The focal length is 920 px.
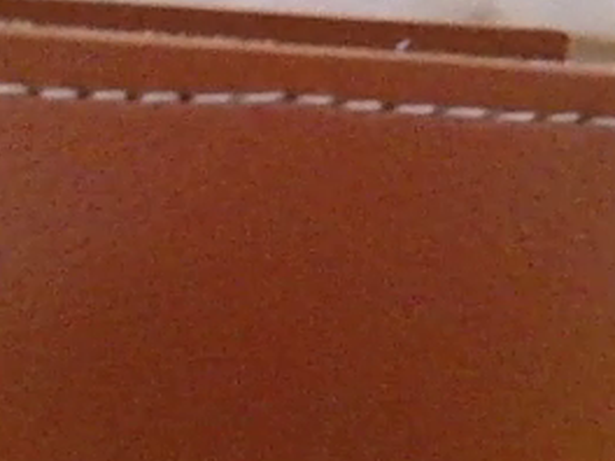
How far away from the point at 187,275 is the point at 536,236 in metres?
0.021

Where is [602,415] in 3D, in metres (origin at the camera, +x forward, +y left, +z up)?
(0.062, -0.019, -0.012)

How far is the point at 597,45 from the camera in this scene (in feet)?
0.247

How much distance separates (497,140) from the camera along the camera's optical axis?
0.054m

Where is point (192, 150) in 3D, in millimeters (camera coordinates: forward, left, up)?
(53, 7, 5)

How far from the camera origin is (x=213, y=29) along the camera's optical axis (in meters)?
0.070

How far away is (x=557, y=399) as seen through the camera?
6.1 cm

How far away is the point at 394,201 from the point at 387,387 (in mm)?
13

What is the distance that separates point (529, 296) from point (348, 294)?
0.037 feet

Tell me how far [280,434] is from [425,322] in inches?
0.47

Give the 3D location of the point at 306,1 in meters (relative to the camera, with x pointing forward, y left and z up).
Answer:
(0.074, 0.000, 0.018)

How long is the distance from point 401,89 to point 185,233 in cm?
1.5

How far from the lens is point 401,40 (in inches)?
2.84

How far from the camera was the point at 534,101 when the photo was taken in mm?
54

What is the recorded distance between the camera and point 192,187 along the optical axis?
54 mm

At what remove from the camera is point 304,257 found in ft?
0.184

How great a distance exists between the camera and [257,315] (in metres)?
0.057
